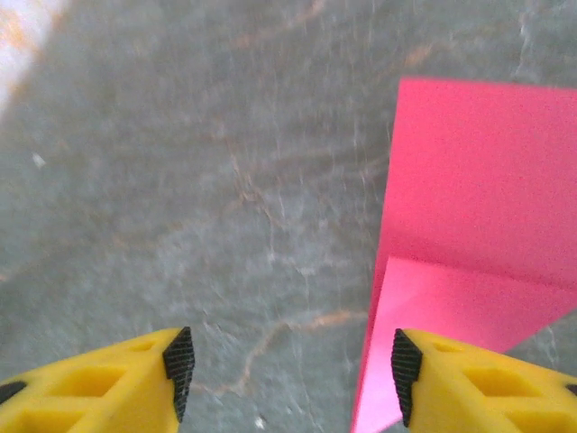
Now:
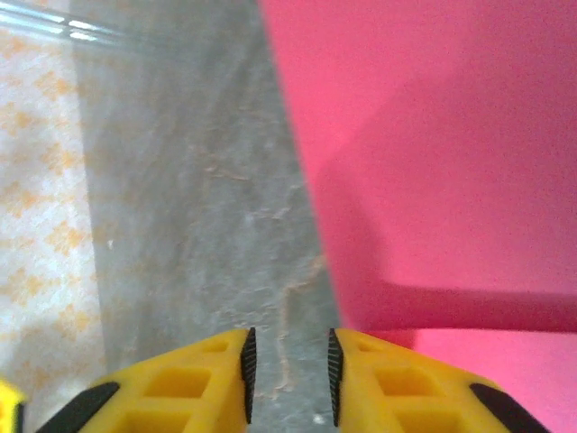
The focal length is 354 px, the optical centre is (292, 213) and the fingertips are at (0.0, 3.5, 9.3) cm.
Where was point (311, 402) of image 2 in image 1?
[259, 410]
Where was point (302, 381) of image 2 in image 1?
[259, 392]
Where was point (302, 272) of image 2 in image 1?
[303, 319]
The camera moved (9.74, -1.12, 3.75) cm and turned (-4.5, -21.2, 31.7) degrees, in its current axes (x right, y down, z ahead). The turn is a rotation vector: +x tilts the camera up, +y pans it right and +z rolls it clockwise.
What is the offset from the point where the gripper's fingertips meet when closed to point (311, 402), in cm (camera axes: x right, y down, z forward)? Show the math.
Same point in image 1: (259, 410)
Lens distortion: small
Without the rotation = (259, 410) rotated by (4.5, 21.2, -31.7) degrees = (494, 343)
Shift in x = 494 - 311 = 183 px
Pixels from centre = 494 - 292 = 202 px
Depth = (focal length * move right - pixels from centre * move ahead) / shift = (354 * 9.74 - 202 * 3.75) / 183 = (3447.96 - 757.5) / 183 = 2690.46 / 183 = 14.7 cm
Right of the camera = (x - centre x) * depth / focal length = (311 - 292) * 14.7 / 354 = 0.8 cm
Down from the camera = (y - centre y) * depth / focal length = (402 - 213) * 14.7 / 354 = 7.8 cm
From the fingertips = (right, down, depth) - fingertips = (0.8, 7.8, 14.7) - (0.0, 3.5, 9.3) = (0.8, 4.3, 5.4) cm
Would closing now pinch that exact spot? no
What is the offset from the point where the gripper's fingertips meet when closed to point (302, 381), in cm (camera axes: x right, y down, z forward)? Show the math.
Same point in image 1: (259, 392)
Lens distortion: small
Without the rotation = (259, 392) rotated by (4.5, 21.2, -31.7) degrees = (484, 326)
Shift in x = 484 - 302 = 182 px
Pixels from centre = 484 - 292 = 192 px
Depth = (focal length * move right - pixels from centre * move ahead) / shift = (354 * 9.74 - 192 * 3.75) / 182 = (3447.96 - 720) / 182 = 2727.96 / 182 = 15.0 cm
Right of the camera = (x - centre x) * depth / focal length = (302 - 292) * 15.0 / 354 = 0.4 cm
Down from the camera = (y - centre y) * depth / focal length = (381 - 213) * 15.0 / 354 = 7.1 cm
From the fingertips = (right, down, depth) - fingertips = (0.4, 7.1, 15.0) - (0.0, 3.5, 9.3) = (0.4, 3.6, 5.7) cm
Would closing now pinch that exact spot? no
